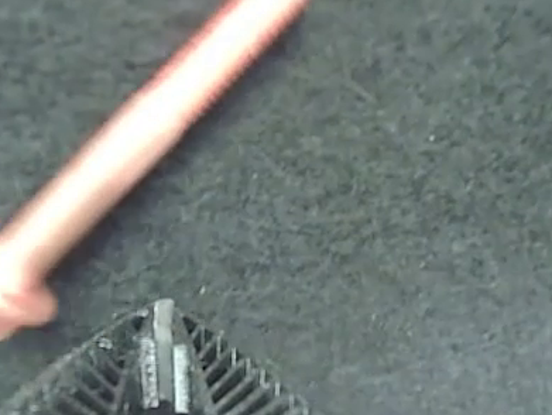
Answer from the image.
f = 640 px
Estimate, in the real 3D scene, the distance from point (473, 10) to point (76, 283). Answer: 8.2 cm
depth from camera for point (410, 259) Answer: 12.1 cm
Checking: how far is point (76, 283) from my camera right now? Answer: 11.3 cm
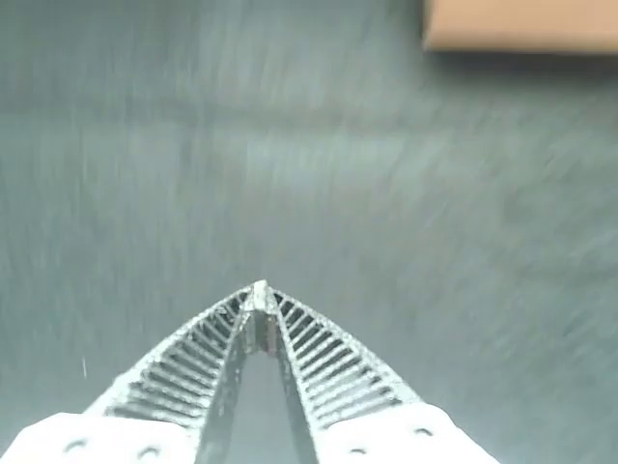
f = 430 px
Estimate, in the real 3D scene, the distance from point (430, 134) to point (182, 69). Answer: 11.2 cm
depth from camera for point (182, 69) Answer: 19.6 cm
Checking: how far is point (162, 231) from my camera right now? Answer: 18.1 cm
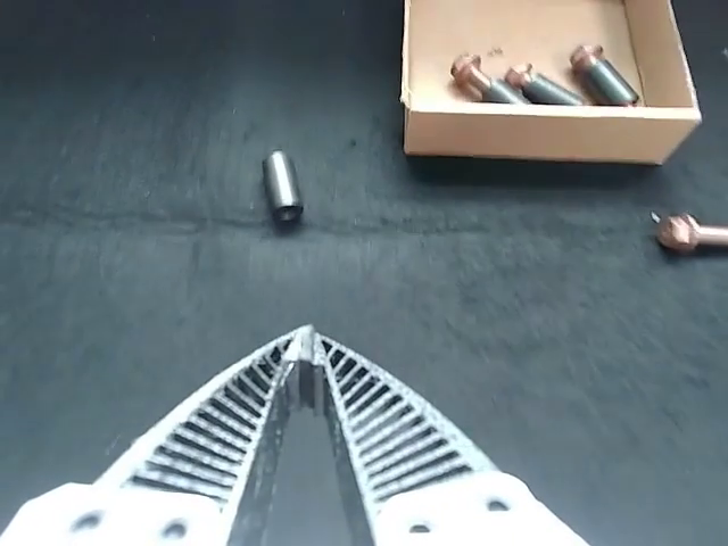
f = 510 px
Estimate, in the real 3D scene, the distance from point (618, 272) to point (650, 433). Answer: 8.1 cm
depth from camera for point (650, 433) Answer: 23.6 cm
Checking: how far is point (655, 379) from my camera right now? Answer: 24.7 cm
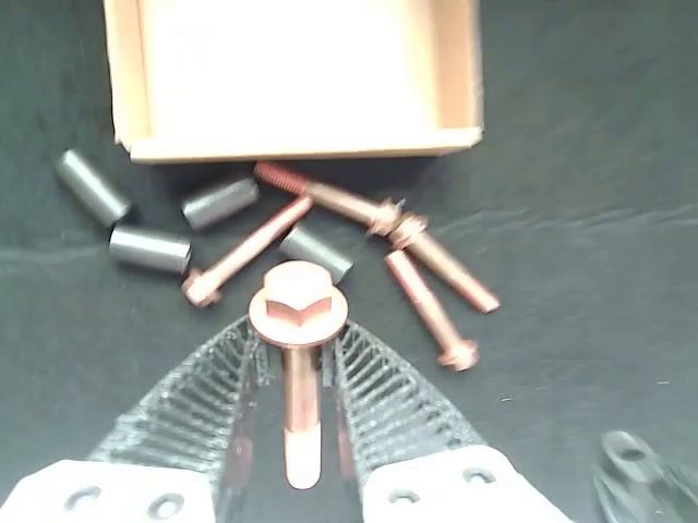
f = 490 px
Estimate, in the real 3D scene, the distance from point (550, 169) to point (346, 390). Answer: 20.5 cm
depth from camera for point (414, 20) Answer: 23.4 cm
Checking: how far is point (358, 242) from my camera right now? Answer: 24.7 cm
